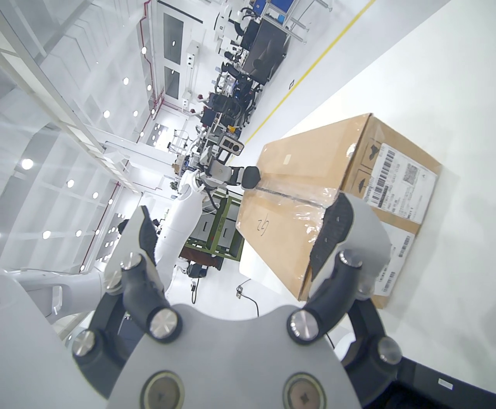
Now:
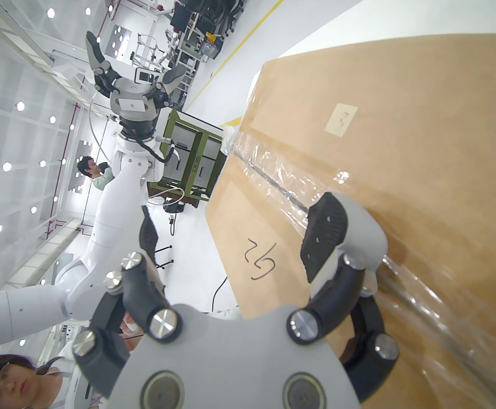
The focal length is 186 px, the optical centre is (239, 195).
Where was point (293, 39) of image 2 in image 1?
[293, 124]
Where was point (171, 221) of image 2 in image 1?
[193, 288]
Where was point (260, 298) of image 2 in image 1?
[271, 238]
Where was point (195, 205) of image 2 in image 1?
[218, 267]
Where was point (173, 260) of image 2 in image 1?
hidden
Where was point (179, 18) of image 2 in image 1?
[207, 117]
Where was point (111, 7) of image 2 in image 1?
[153, 110]
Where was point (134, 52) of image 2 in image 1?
[170, 142]
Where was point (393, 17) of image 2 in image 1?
[333, 113]
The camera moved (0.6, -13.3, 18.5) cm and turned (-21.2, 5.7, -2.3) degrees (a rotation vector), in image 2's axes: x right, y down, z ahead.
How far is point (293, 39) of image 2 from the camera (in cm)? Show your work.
In image 1: (293, 124)
Lens distortion: too large to triangulate
Depth ≈ 161.0 cm
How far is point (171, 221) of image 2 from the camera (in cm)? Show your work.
In image 1: (193, 288)
Lens distortion: small
With the camera's turn undone = (193, 288) rotated by (21.2, -5.7, 2.3) degrees = (176, 212)
Disparity in y = 212 − 221 = -9 px, too small to triangulate
Depth ≈ 364.4 cm
